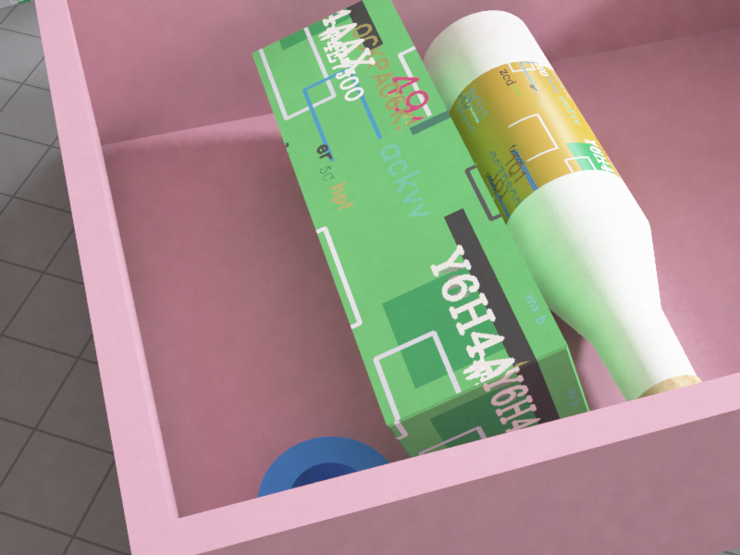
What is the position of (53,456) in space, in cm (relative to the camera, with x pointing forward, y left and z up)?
(43.4, 13.0, -7.3)

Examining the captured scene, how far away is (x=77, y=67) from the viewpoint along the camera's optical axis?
1.327 ft

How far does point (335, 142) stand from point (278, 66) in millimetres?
59

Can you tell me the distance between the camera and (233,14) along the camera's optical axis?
19.94 inches

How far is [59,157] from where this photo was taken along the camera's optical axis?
54.2cm

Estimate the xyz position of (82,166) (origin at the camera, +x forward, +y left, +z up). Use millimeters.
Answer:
(371, 101, 39)

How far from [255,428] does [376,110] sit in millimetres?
142

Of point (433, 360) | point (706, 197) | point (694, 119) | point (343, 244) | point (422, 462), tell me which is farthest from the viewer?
point (694, 119)

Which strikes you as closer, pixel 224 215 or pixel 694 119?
pixel 224 215

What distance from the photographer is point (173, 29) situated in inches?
19.80

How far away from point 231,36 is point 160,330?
0.150 meters

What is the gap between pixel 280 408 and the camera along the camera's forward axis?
0.448 metres

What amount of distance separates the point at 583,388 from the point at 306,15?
22.4 centimetres

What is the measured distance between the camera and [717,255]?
0.507 meters

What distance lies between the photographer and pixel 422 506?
0.301 meters

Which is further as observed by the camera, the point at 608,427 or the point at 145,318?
the point at 145,318

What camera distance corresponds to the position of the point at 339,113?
0.447 meters

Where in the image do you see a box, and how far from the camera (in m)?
(413, 238), 0.401 m
